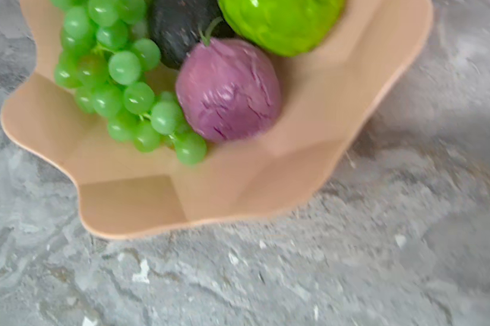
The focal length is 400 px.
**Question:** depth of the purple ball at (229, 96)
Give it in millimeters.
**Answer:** 215 millimeters

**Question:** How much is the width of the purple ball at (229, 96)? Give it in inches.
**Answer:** 2.2 inches

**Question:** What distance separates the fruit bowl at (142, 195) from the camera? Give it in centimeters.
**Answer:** 22.3 centimeters

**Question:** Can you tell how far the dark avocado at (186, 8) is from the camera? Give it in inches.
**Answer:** 9.7 inches

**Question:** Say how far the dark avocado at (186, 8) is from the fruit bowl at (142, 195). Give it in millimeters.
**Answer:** 109 millimeters

